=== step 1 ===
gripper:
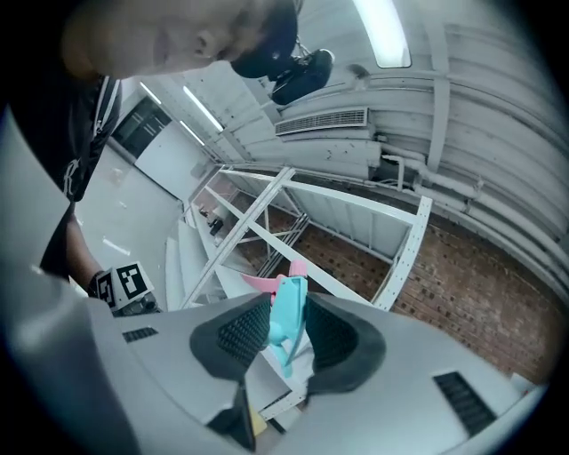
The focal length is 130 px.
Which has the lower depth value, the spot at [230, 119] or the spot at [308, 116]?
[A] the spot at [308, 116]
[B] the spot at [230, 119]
A
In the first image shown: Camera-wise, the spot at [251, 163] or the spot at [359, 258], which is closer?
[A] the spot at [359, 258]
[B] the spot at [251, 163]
A
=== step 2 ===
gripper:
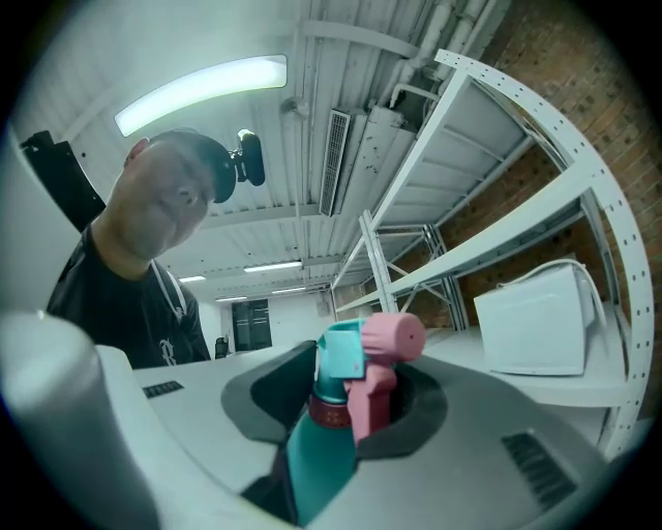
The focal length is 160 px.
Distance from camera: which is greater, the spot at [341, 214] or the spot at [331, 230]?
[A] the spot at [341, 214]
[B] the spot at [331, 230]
B
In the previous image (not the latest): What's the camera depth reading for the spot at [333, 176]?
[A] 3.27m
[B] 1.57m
B
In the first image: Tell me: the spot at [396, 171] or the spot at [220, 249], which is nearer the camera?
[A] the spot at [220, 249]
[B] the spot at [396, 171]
A
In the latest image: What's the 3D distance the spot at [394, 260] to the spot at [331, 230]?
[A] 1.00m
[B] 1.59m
B
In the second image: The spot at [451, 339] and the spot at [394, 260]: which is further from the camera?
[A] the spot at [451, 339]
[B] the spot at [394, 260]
B
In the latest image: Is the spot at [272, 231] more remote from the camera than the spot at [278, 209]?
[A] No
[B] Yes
B
